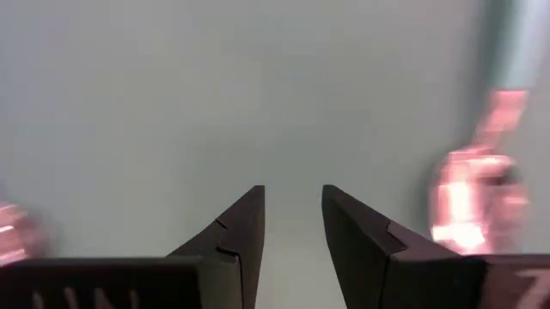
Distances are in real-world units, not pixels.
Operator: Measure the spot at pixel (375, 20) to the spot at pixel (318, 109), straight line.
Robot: 2.1 inches.
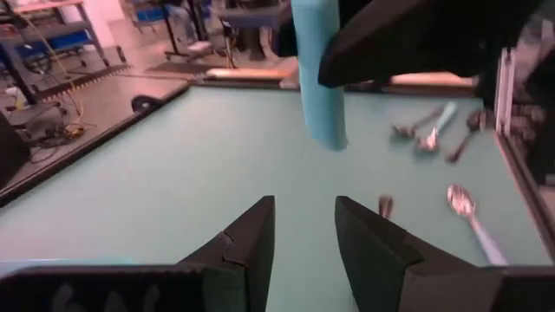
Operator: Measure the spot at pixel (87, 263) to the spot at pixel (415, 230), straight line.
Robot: 15.6 inches.
